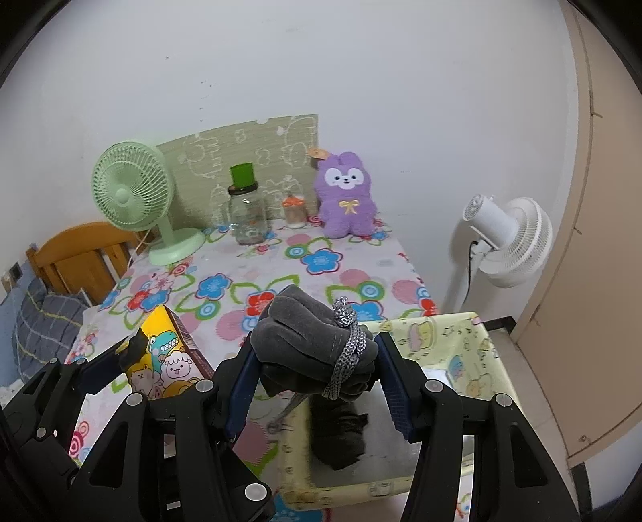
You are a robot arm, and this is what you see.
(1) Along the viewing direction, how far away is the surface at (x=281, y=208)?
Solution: Roughly 0.67 meters
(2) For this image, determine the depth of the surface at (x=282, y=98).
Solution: Roughly 0.49 meters
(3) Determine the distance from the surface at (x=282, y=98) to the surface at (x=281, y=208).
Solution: Roughly 0.31 meters
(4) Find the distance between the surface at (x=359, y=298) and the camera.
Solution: Roughly 0.40 meters
